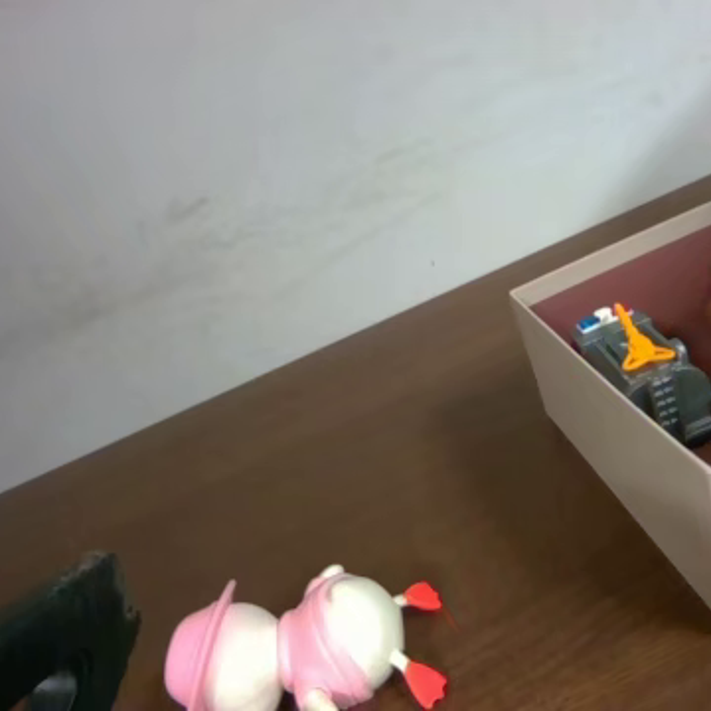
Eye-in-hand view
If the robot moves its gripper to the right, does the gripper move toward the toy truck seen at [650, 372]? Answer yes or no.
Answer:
yes
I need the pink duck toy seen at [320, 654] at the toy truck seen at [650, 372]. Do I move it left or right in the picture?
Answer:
right
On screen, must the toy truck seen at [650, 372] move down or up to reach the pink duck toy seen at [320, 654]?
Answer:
down
